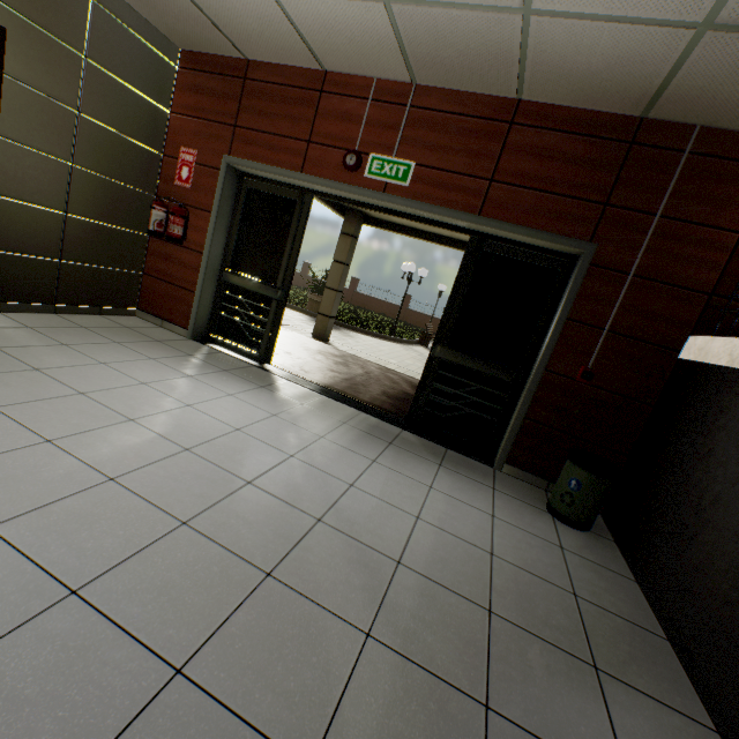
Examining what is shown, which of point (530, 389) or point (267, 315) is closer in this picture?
point (530, 389)

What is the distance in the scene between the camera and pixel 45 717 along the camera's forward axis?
1000 millimetres

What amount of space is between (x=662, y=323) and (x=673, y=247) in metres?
0.63

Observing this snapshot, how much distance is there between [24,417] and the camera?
87.2 inches

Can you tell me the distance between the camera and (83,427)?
229cm

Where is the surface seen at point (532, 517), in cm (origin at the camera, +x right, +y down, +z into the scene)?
(131, 119, 297)

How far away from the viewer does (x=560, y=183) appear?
3.28 meters

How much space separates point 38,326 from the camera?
366 centimetres

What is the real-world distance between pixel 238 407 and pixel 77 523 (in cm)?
170

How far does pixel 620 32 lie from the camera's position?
91.2 inches

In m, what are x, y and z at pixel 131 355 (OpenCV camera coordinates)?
(-2.37, -0.14, 3.68)

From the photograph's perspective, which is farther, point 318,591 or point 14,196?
point 14,196

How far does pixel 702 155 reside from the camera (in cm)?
294

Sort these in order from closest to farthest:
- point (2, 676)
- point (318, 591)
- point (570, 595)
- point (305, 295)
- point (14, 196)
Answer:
1. point (2, 676)
2. point (318, 591)
3. point (570, 595)
4. point (14, 196)
5. point (305, 295)

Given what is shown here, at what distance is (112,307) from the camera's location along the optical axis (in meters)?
4.76

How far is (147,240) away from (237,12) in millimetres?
2775

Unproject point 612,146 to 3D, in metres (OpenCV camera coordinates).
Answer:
(2.06, -1.89, 3.13)

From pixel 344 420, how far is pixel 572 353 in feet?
7.36

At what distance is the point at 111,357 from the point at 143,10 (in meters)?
3.59

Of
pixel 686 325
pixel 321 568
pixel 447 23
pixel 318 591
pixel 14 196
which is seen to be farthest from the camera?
pixel 14 196

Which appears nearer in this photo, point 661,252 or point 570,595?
point 570,595

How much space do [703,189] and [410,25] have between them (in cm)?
265

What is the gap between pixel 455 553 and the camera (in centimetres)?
222
